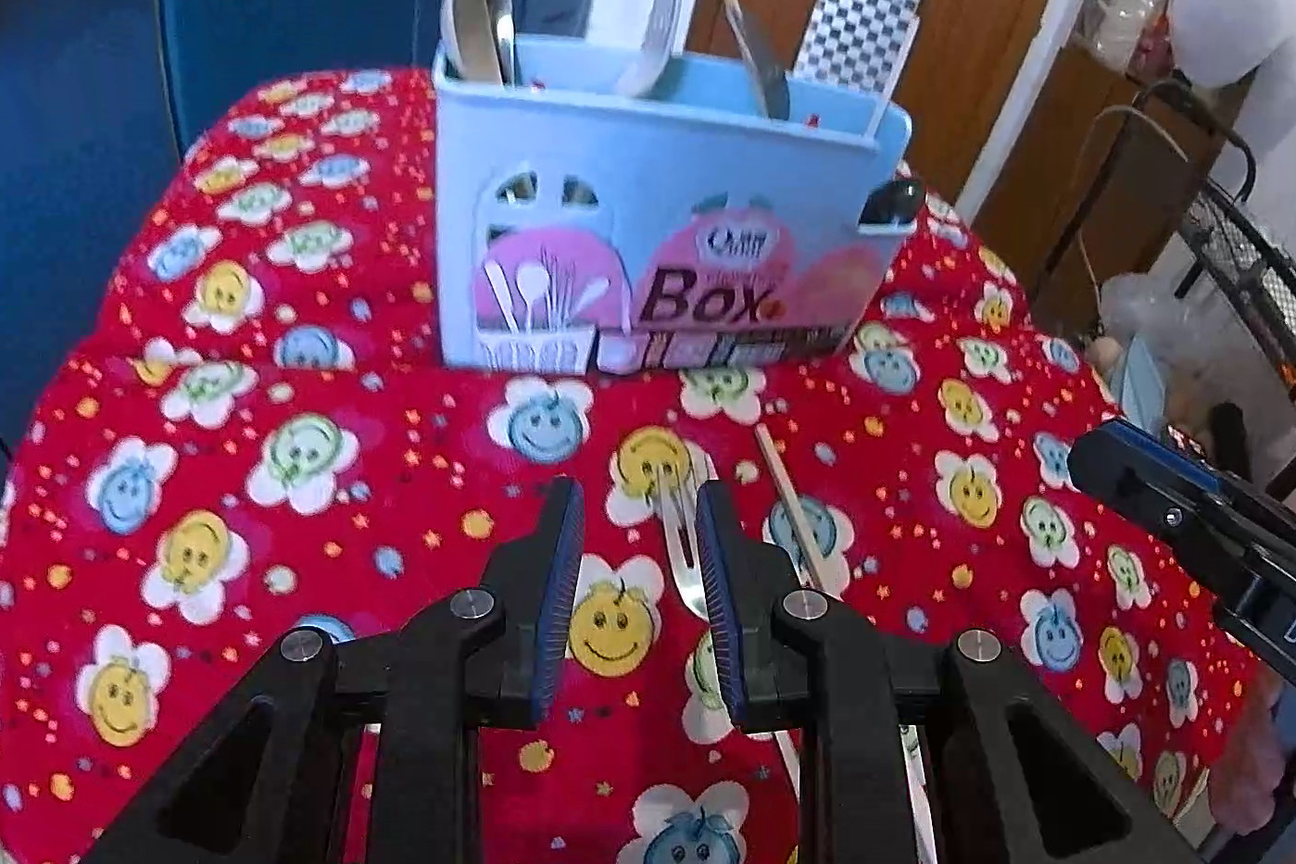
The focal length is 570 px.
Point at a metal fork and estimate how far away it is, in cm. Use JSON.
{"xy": [655, 53], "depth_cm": 18.0}
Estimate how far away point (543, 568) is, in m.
0.088
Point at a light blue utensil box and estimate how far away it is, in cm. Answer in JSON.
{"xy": [675, 229], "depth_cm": 18.3}
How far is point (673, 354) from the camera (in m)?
0.228
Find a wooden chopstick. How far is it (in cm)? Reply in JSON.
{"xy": [762, 433], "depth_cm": 21.3}
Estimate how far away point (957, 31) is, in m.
1.153
